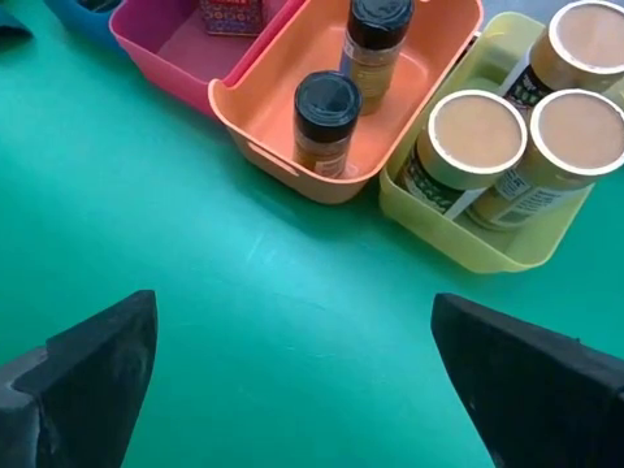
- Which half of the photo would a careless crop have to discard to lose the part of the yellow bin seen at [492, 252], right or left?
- Right
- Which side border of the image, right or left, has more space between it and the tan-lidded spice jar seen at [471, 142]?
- Left
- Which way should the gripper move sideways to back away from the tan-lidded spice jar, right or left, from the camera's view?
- Left
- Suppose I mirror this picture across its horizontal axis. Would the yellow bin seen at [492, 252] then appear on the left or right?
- Right
